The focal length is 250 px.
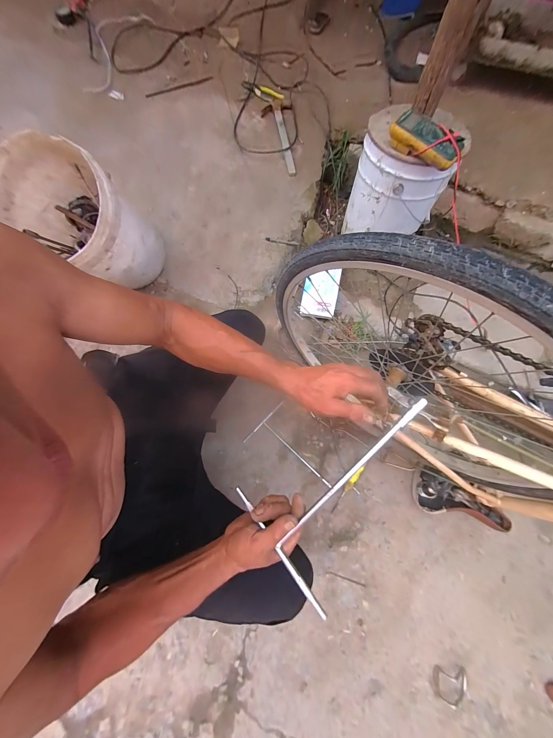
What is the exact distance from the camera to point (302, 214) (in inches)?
40.33

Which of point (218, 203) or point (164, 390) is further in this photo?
point (218, 203)

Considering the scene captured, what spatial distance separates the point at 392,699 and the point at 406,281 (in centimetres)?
128.9

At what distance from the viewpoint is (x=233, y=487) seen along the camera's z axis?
76.5 centimetres

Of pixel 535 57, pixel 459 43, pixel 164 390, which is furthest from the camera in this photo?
pixel 535 57

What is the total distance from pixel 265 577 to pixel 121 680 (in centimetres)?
51.9

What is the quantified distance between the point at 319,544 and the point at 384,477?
28.2cm

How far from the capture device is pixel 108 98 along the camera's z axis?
1137 mm

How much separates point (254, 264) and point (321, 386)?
0.77 m

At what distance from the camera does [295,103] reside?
3.659 ft

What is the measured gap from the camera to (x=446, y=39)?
0.57 metres

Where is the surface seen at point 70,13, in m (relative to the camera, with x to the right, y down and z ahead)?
(-1.008, -1.739, 1.242)

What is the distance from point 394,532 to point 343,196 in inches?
51.66

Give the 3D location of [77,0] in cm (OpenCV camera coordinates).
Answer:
(-97.5, -180.5, 124.3)

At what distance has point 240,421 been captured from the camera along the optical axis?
0.83 meters

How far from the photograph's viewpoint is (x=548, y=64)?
1.01 m

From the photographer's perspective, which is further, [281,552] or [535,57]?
[535,57]

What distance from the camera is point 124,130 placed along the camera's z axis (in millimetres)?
1092

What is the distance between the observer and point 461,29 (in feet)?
1.80

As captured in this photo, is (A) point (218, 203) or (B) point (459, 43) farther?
(A) point (218, 203)

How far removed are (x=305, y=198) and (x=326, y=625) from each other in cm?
141.9

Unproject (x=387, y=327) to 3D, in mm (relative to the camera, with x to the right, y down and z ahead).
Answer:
(423, -159, 970)

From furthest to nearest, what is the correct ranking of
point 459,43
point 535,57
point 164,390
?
1. point 535,57
2. point 459,43
3. point 164,390
